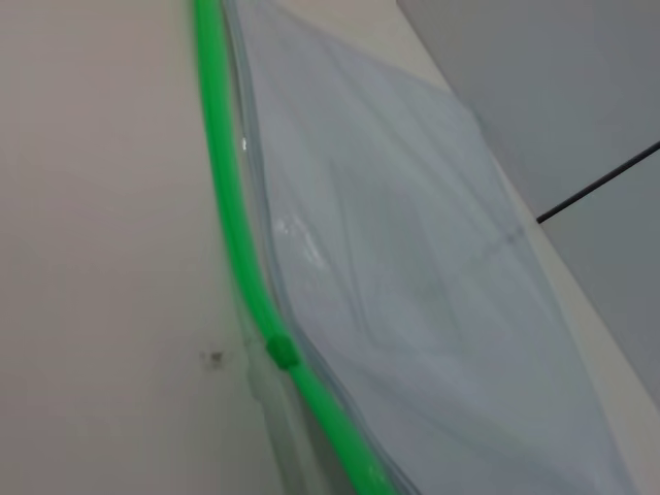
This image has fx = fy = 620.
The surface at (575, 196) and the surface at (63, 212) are 32.2 centimeters apart.
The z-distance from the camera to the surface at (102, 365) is 17.1 centimeters.
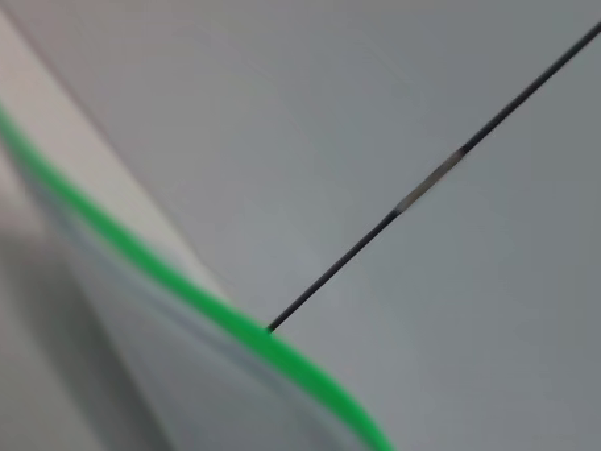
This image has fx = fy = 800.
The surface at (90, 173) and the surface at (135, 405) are 15.2 centimeters apart.
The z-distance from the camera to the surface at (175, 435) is 36.5 centimeters.
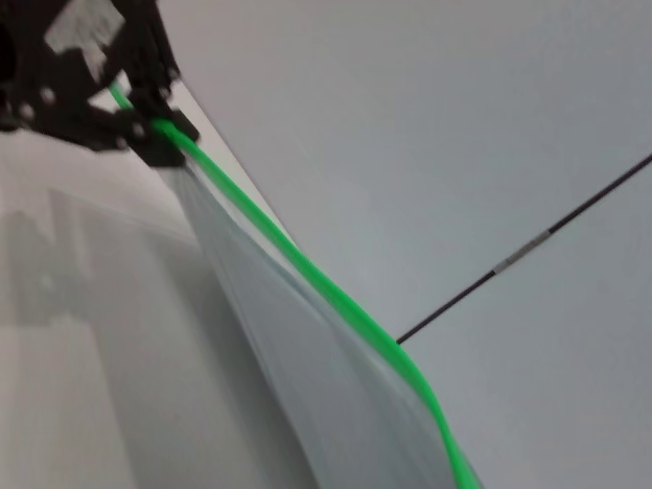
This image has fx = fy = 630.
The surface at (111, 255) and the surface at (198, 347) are 6.9 centimeters apart.
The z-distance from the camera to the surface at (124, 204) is 38.0 centimeters.
